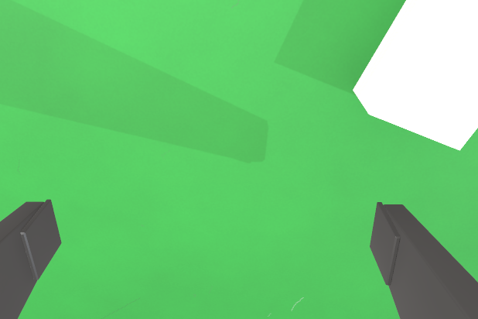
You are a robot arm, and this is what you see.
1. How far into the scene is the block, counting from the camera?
9.8 cm.
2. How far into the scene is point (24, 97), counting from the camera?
12.8 cm.
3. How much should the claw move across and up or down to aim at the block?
6.2 cm right / 5.3 cm up.
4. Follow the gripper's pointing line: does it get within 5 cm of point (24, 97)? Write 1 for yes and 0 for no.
0
